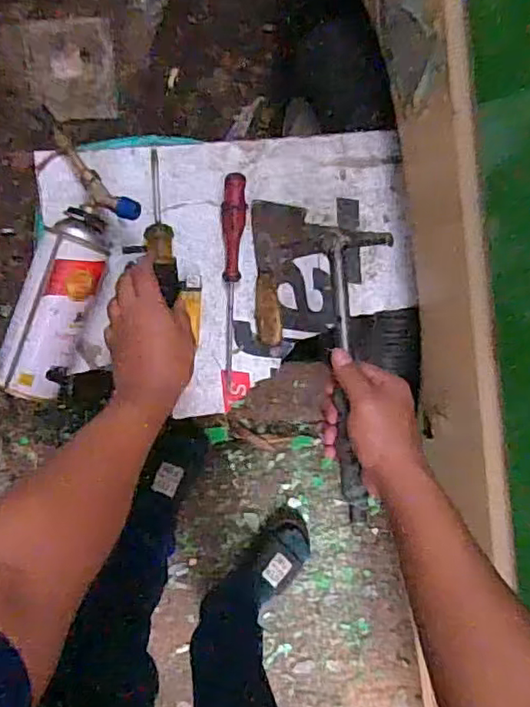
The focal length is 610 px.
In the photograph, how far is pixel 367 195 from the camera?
2.154 feet

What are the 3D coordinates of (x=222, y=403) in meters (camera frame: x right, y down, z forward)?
(-0.048, 0.055, 0.675)

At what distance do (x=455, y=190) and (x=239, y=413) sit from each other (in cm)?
73.4

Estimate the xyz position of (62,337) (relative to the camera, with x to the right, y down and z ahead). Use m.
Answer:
(-0.193, -0.015, 0.575)

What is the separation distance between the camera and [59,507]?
378 mm

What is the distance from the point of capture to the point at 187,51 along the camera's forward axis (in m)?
1.052

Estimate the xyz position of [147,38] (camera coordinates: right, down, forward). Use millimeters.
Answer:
(-196, -521, 1029)

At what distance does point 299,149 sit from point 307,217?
6.9 centimetres

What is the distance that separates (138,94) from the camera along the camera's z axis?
1.044 metres

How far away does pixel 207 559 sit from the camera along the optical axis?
1185 millimetres

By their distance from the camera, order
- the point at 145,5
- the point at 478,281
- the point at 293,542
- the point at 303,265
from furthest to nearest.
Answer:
the point at 293,542 > the point at 145,5 > the point at 303,265 > the point at 478,281

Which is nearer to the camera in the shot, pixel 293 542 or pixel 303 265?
pixel 303 265

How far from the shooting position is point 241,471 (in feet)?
3.867

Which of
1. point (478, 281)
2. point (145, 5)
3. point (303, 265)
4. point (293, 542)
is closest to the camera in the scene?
point (478, 281)

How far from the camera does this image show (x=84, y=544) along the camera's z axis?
381 mm

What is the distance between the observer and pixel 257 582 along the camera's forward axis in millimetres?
1174

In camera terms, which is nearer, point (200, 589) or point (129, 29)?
point (129, 29)

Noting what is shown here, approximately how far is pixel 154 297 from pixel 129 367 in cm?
7.0

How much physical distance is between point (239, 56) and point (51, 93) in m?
0.322

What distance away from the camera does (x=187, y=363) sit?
1.881 ft

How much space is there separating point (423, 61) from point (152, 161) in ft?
0.881

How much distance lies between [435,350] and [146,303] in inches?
10.97

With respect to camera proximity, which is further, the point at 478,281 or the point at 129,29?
the point at 129,29
